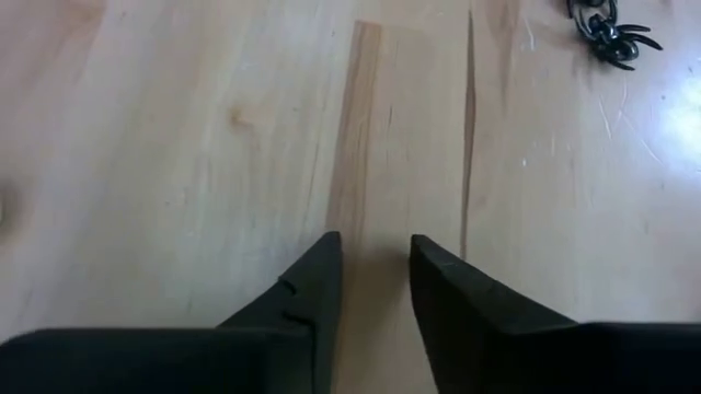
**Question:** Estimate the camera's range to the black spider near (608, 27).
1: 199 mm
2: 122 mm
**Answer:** 2: 122 mm

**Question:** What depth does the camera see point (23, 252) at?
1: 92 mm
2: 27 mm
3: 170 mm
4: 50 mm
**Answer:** 1: 92 mm

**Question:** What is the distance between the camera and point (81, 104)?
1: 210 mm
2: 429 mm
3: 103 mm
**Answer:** 3: 103 mm

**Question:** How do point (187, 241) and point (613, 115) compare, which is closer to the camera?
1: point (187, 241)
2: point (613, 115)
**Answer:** 1: point (187, 241)

